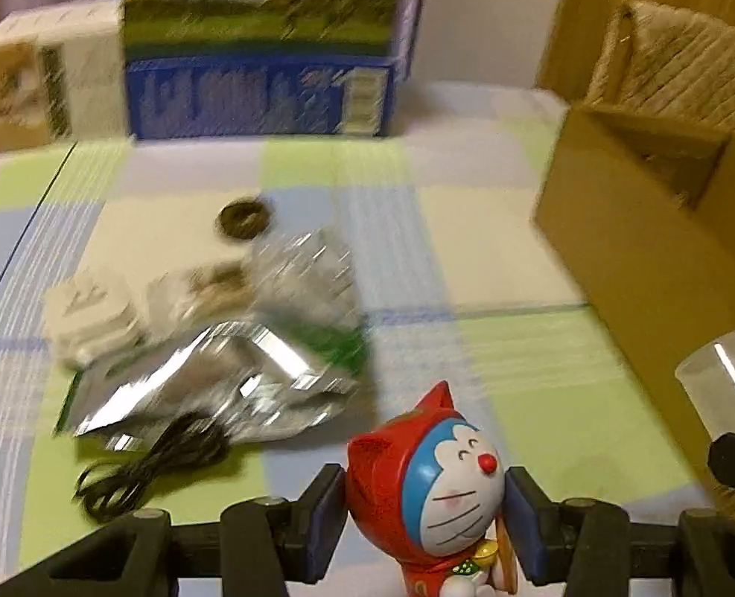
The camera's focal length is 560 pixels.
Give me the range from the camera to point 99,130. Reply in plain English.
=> 536 mm or so.
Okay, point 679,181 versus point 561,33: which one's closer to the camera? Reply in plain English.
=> Point 679,181 is nearer.
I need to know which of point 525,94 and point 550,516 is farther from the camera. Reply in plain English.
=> Point 525,94, by depth.
